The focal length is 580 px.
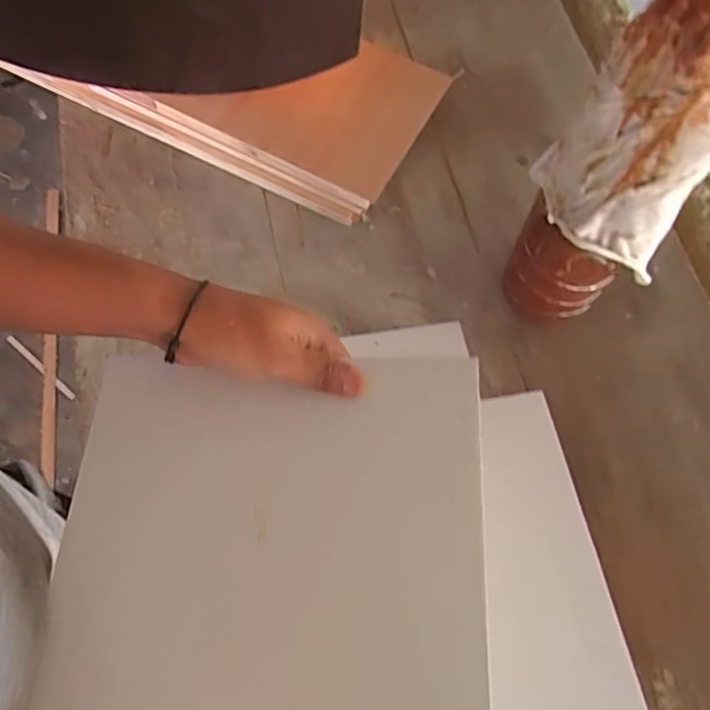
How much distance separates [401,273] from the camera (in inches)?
22.72

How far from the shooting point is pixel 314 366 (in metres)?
0.336

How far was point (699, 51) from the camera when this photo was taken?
28.7 centimetres

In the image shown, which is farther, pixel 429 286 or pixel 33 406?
pixel 33 406

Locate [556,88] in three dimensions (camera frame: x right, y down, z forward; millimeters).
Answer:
(224, -296, 665)

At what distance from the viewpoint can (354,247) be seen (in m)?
0.582

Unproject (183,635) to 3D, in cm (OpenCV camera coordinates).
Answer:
(-10.7, 17.5, 34.8)

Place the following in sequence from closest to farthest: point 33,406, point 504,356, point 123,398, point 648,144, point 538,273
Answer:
point 648,144 < point 123,398 < point 538,273 < point 504,356 < point 33,406

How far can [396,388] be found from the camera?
1.185ft

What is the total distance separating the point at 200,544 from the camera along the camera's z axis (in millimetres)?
368

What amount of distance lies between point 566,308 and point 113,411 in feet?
1.251

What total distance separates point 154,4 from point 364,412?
490 mm

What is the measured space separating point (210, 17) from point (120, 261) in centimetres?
38.7

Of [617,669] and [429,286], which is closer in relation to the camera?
[617,669]

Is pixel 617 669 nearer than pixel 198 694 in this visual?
No

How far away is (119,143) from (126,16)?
0.117 m

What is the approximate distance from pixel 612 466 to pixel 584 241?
0.210m

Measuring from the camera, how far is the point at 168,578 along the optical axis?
358 millimetres

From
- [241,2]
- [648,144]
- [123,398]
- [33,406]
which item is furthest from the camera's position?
[33,406]

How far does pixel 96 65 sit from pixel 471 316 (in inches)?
16.46

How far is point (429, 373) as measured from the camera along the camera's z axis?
13.92 inches

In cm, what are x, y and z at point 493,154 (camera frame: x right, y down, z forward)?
(14.9, -21.4, 63.7)

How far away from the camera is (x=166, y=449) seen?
37.3 centimetres
